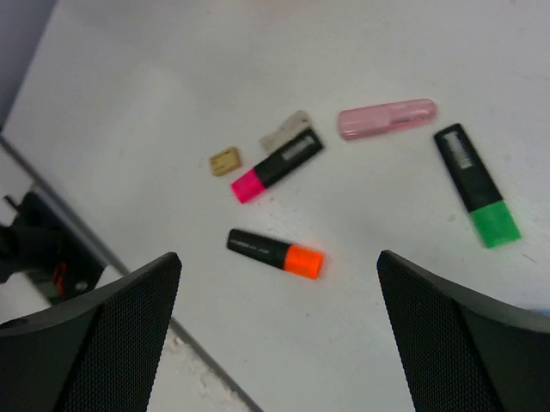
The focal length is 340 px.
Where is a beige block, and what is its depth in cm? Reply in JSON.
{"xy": [284, 130], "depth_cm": 34.3}
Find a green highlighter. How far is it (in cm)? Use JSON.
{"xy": [478, 185], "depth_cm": 26.8}
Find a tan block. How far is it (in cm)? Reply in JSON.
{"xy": [225, 160], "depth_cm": 36.8}
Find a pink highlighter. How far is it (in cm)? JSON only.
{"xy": [277, 165], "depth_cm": 34.0}
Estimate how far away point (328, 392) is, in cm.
32.2
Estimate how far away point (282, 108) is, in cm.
35.6
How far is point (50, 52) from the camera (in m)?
0.52
